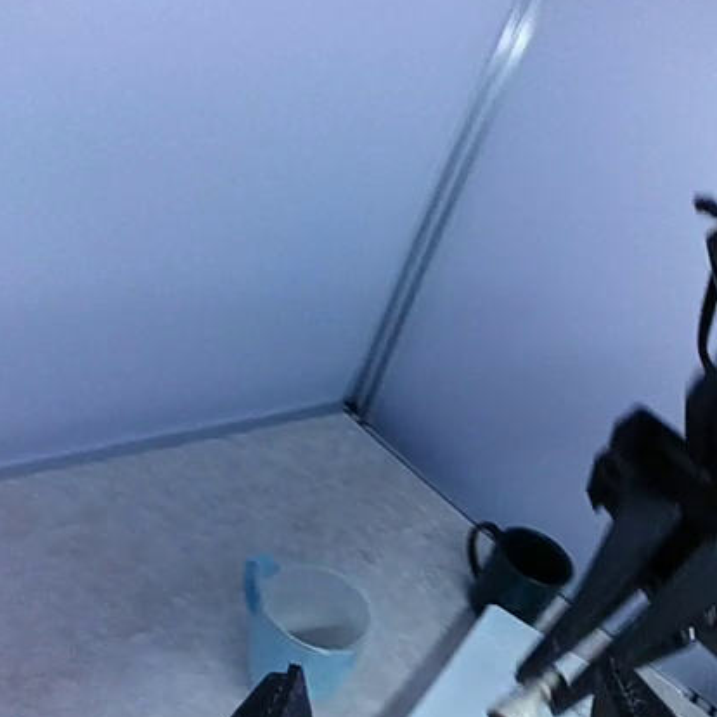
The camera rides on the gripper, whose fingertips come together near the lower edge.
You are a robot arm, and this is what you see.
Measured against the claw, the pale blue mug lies left.
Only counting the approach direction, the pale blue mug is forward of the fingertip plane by 27 cm.
